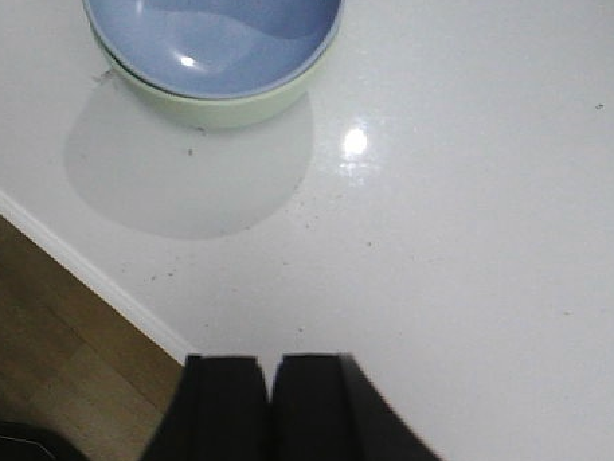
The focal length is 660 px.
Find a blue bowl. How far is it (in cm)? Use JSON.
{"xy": [212, 7], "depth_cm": 39.1}
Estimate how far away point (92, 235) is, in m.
0.356
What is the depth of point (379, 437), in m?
0.087
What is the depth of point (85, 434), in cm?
107.9
